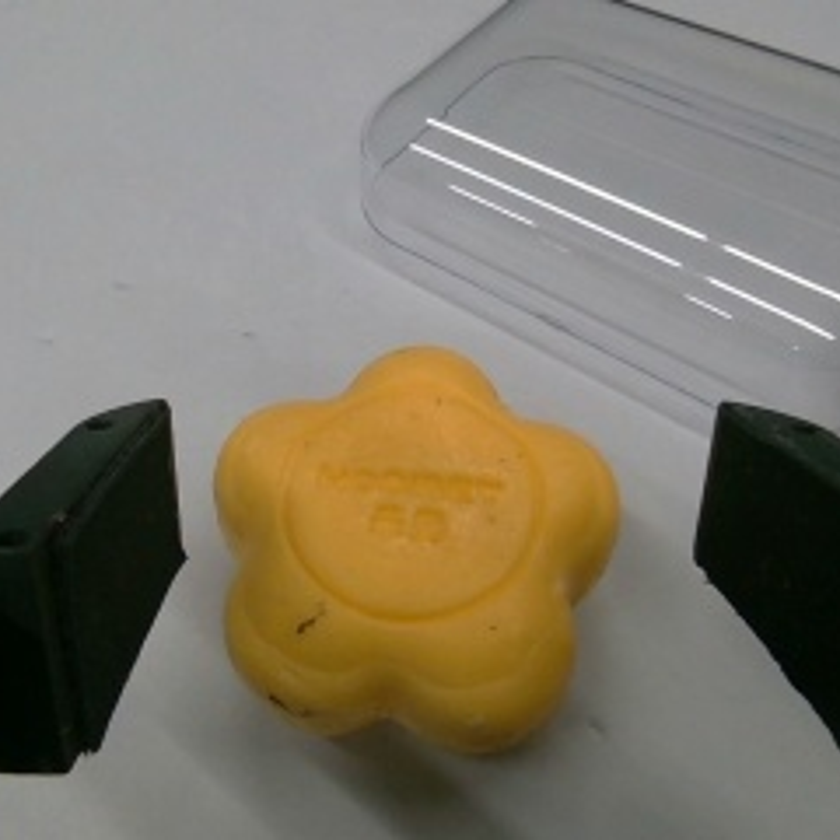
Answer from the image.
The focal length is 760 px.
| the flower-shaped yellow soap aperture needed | 0.058m. |
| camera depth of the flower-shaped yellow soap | 0.109m. |
